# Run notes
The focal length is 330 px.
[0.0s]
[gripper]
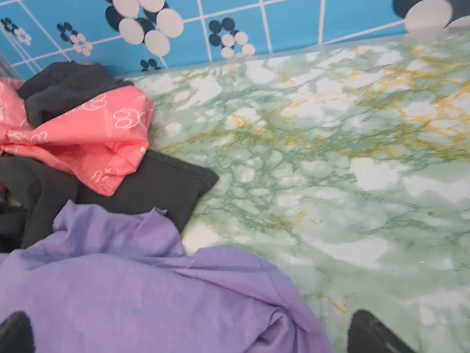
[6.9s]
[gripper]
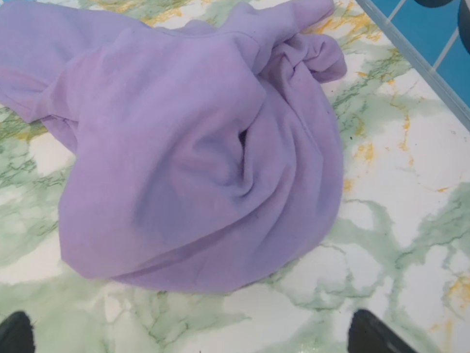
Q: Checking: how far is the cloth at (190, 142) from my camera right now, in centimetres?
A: Approx. 17.4 centimetres.
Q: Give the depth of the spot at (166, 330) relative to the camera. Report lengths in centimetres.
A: Approx. 20.5 centimetres.
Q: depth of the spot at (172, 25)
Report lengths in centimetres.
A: Approx. 31.7 centimetres.
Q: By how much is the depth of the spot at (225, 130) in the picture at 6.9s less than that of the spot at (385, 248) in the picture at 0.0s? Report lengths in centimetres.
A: 14.6 centimetres.
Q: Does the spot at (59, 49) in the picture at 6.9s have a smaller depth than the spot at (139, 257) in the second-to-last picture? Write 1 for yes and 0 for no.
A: 1
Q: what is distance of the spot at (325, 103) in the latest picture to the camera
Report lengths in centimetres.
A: Approx. 24.5 centimetres.
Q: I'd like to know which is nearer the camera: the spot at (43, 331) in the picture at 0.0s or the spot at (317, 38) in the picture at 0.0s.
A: The spot at (43, 331) in the picture at 0.0s.
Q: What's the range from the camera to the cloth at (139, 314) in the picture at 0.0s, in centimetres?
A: Approx. 31.0 centimetres.
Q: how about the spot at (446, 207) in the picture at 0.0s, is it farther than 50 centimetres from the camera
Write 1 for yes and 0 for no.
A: 0
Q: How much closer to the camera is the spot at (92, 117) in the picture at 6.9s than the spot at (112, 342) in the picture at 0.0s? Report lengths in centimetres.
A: 12.8 centimetres.
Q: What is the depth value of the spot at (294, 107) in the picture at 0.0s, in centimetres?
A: Approx. 46.8 centimetres.
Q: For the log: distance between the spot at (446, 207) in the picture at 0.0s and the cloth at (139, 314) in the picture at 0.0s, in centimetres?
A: Approx. 30.1 centimetres.
